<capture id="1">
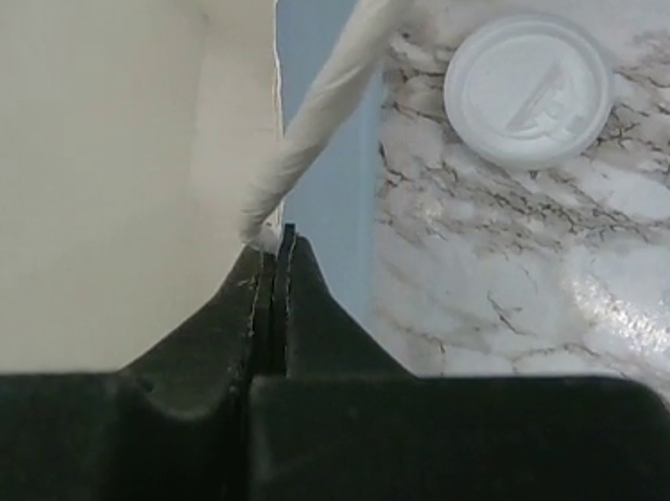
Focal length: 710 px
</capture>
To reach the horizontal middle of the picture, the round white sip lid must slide left.
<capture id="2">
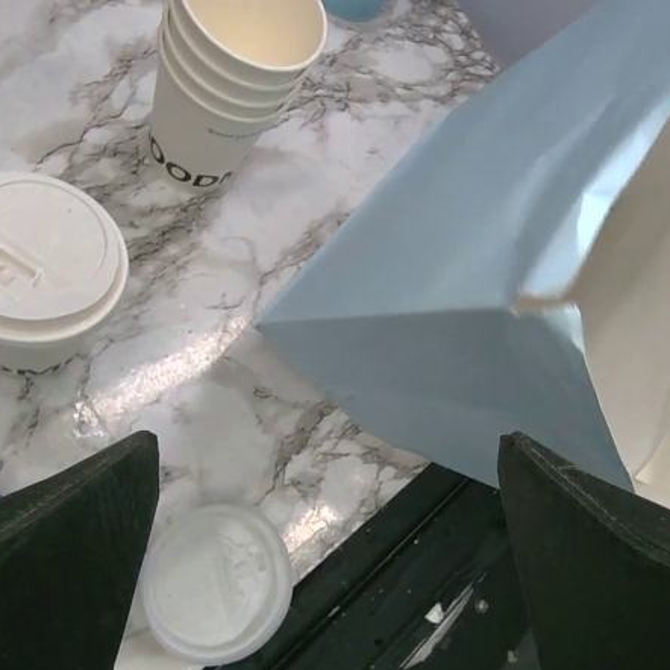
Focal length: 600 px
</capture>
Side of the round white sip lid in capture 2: left.
